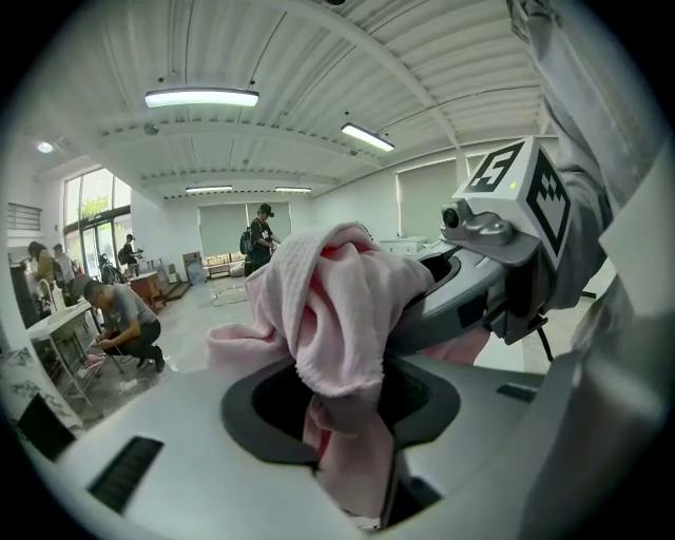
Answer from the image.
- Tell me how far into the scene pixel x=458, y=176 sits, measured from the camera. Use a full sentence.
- The range from the camera to pixel x=458, y=176 is 8.7 ft.
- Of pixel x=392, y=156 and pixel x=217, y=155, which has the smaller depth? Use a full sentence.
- Between pixel x=217, y=155 and pixel x=392, y=156, the nearer to the camera turns out to be pixel x=217, y=155.
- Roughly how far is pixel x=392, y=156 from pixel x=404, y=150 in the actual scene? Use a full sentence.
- The straight-line distance between pixel x=392, y=156 and pixel x=404, y=150 is 1.2 ft.
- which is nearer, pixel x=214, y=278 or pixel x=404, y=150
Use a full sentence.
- Between pixel x=404, y=150 and pixel x=214, y=278, the nearer to the camera turns out to be pixel x=404, y=150.
